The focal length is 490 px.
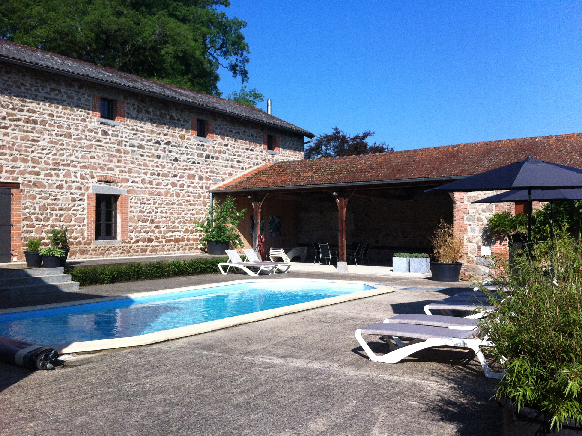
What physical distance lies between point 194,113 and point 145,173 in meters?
2.75

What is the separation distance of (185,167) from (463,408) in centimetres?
1261

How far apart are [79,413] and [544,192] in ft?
22.8

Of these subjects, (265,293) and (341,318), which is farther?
(265,293)

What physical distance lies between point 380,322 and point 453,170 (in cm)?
710

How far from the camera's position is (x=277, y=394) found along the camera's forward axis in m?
3.42

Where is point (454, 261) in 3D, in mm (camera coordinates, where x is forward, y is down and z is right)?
(10836, 974, 3647)

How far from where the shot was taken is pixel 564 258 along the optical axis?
2680 mm

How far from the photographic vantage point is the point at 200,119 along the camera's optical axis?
601 inches

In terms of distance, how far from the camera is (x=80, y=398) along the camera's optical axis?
3.35m

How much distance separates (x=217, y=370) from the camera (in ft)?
13.1

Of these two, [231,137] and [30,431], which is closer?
[30,431]

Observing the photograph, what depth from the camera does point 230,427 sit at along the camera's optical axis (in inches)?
112

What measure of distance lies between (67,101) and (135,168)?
7.95 feet

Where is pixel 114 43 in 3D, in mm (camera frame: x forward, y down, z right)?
(21360, -7696, -7805)

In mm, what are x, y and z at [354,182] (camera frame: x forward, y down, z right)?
(12339, -911, 1604)

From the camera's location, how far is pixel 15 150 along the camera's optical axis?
1060 cm

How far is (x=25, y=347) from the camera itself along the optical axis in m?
4.22

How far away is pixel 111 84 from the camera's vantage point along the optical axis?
39.6 ft

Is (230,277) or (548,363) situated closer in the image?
(548,363)

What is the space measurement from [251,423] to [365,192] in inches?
476

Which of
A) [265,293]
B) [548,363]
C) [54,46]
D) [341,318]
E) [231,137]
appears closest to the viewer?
[548,363]

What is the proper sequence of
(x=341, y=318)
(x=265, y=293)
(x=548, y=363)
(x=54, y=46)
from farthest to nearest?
(x=54, y=46) > (x=265, y=293) > (x=341, y=318) > (x=548, y=363)
